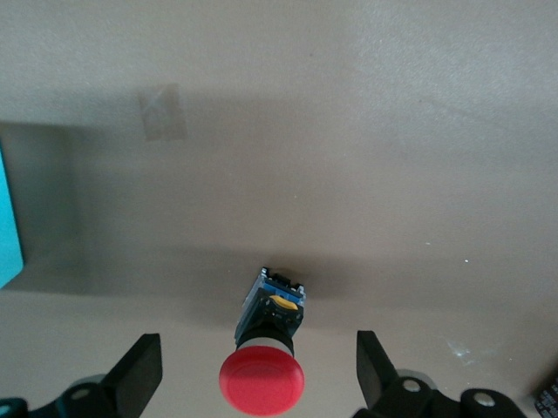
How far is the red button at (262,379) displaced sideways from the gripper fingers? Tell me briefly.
Probably 0.2 centimeters right.

